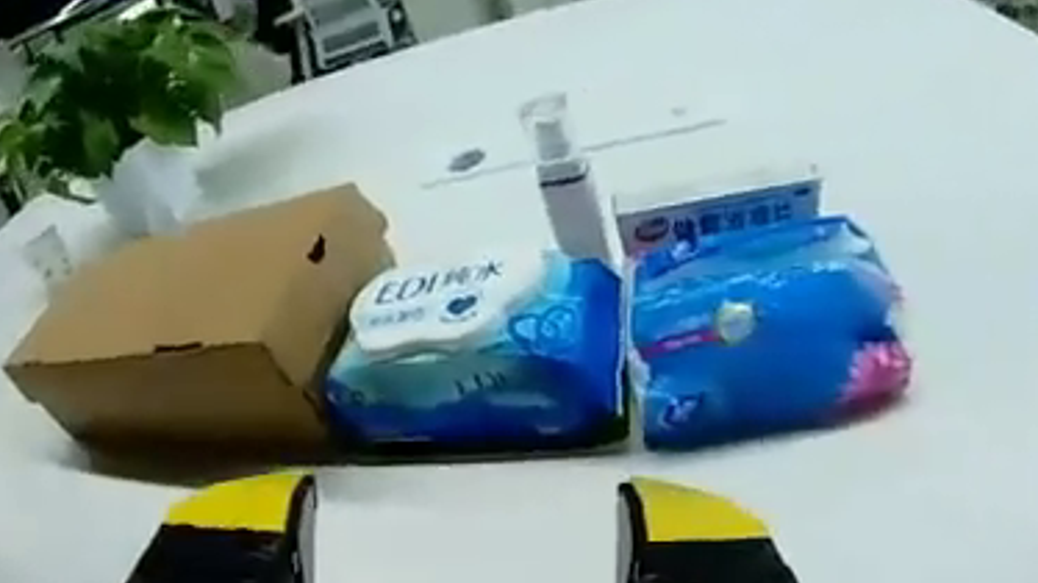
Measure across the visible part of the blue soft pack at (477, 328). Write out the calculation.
Physical size ~ 9.3 cm
Endpoints: (477, 262), (477, 448)
Size in pixels = 448 - 262 = 186 px
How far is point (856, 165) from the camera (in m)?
0.356
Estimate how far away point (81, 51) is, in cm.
57.5
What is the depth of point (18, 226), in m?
1.281
